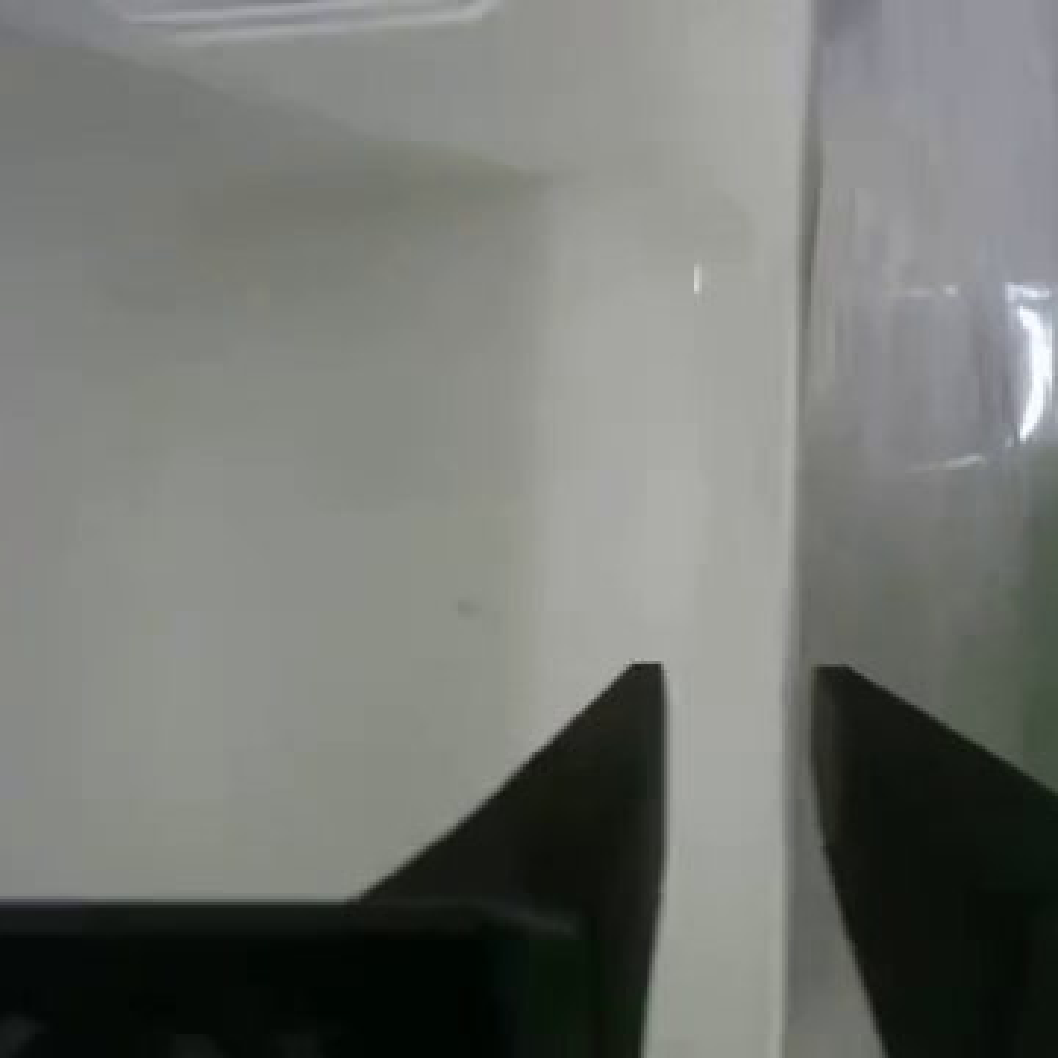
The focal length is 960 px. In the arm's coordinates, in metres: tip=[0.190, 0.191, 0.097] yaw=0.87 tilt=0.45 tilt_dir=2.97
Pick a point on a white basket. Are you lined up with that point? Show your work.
White basket: at (236, 442)
Spot straight below the gripper: (816, 636)
Offset right in the picture ≈ -0.153 m
Offset up in the picture ≈ 0.051 m
Picture right, in the arm's axes = (cos(yaw), sin(yaw)) = (cos(0.87), sin(0.87)) = (0.645, 0.764)
Picture up, in the arm's axes = (-sin(yaw), cos(yaw)) = (-0.764, 0.645)
Move = offset right · picture right + offset up · picture up = -0.153 · (0.645, 0.764) + 0.051 · (-0.764, 0.645) = (-0.138, -0.084) m
New position = tip + move = (0.190, 0.191) + (-0.138, -0.084) = (0.052, 0.107) m
Length of the move = √((-0.138)² + (-0.084)²) = 0.162 m
Lined up (within 0.02 m)? 0.162 ≥ 0.02, so no
